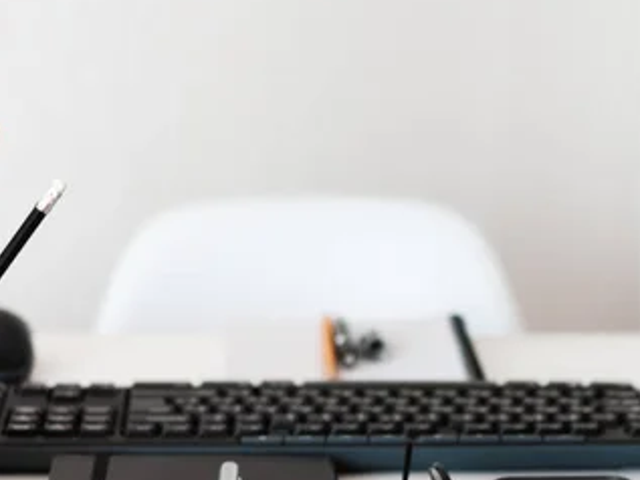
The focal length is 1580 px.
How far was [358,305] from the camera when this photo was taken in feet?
5.69

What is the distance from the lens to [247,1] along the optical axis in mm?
2382

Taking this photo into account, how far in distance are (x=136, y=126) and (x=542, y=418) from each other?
1.42 m

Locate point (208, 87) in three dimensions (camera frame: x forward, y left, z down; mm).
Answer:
(2398, 168, -230)

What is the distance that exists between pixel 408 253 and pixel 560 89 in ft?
2.71

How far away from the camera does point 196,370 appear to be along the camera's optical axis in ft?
4.43

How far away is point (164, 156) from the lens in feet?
7.92

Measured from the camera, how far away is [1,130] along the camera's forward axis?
7.86 ft

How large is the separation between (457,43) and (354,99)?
0.59ft

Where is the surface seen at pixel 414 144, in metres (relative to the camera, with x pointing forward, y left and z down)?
(2.45, -0.15, -0.15)

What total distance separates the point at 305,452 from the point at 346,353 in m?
0.33

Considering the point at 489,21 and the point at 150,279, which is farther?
the point at 489,21

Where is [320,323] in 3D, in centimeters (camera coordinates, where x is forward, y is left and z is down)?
(150, 0, 8)

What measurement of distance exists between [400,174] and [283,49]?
0.88 ft

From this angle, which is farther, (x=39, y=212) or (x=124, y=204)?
(x=124, y=204)

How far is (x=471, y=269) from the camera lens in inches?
67.4

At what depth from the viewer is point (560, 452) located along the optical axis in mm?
1037

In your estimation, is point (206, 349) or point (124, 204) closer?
point (206, 349)

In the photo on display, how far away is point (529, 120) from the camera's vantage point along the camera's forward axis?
2466mm

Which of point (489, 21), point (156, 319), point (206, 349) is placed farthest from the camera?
point (489, 21)

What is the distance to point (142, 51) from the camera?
7.81 ft

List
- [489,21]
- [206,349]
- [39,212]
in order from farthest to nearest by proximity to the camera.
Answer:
[489,21]
[206,349]
[39,212]

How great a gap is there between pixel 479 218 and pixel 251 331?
1070 millimetres
